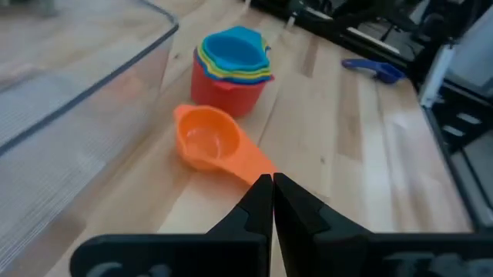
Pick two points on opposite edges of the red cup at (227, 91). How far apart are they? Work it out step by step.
True span: about 7.2 cm
Opposite edges: (191, 77), (256, 102)
Span in the image = sqrt((256 - 191)^2 + (102 - 77)^2) = 70 px
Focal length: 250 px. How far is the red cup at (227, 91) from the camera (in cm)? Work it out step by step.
Depth = focal length * true span / span in the image = 250 * 7.2 / 70 = 25.7 cm
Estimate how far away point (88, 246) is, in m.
0.035
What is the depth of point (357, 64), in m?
0.495
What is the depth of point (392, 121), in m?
0.408
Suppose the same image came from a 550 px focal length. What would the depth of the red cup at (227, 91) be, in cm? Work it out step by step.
Depth = focal length * true span / span in the image = 550 * 7.2 / 70 = 56.6 cm
